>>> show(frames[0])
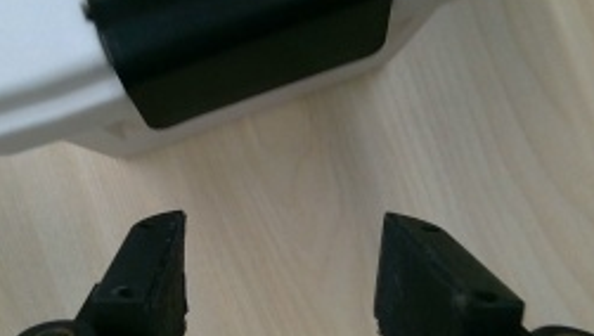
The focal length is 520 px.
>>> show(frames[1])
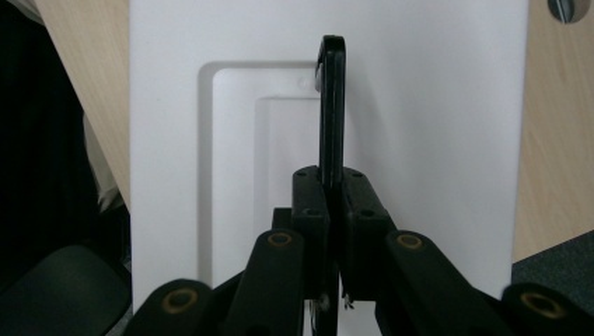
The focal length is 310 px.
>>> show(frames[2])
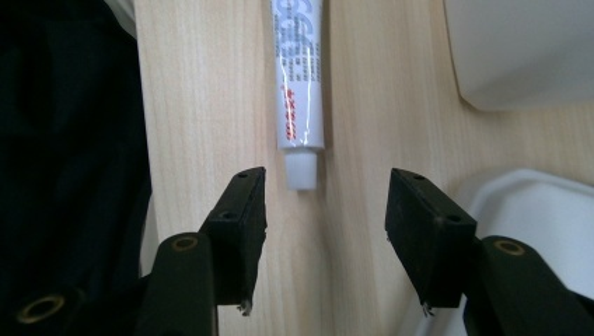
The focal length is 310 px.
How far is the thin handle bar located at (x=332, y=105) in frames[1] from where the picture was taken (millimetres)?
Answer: 89 millimetres
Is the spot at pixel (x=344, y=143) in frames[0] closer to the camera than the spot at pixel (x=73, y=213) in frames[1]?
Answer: yes
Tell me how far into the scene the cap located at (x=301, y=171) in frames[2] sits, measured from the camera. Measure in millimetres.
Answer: 134 millimetres
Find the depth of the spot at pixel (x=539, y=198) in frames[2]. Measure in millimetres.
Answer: 119 millimetres
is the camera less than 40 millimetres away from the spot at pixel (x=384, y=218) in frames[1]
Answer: no
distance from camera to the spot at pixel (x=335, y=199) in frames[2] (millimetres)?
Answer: 150 millimetres
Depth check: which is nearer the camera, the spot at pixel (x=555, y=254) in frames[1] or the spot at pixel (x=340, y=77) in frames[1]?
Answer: the spot at pixel (x=340, y=77) in frames[1]
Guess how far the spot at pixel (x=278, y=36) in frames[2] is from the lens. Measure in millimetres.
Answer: 136 millimetres
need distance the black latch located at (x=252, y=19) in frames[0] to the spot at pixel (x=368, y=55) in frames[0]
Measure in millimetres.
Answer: 40 millimetres
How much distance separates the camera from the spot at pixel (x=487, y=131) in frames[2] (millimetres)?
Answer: 146 millimetres
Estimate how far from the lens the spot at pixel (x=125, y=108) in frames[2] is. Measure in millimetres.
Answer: 219 millimetres
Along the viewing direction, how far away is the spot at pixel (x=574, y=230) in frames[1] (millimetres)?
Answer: 350 millimetres
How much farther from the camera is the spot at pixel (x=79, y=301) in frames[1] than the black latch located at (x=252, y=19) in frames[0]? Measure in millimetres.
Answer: 157 millimetres
